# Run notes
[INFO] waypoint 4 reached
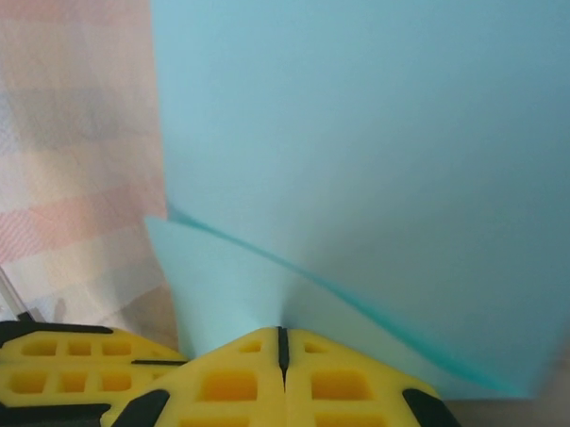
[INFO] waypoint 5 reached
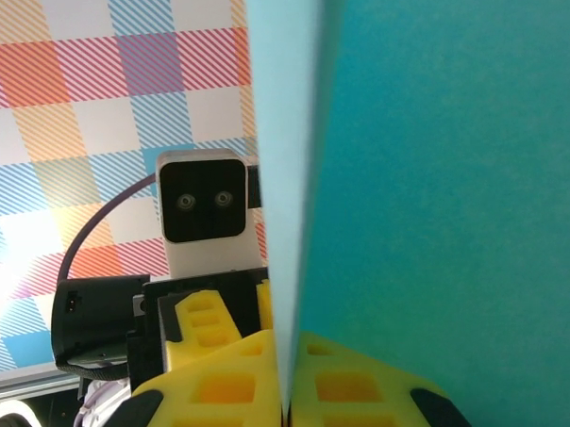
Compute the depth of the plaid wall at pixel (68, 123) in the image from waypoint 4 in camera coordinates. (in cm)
about 16.0 cm
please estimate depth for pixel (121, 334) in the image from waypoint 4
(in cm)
about 14.5 cm
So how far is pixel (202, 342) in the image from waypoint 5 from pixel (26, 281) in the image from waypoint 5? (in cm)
about 67.8 cm
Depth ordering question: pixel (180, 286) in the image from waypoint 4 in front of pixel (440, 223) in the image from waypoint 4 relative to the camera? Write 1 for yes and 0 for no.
0
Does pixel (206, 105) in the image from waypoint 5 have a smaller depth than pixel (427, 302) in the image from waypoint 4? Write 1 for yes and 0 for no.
0
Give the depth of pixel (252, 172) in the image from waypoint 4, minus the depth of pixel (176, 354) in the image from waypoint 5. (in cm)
-3.5 cm
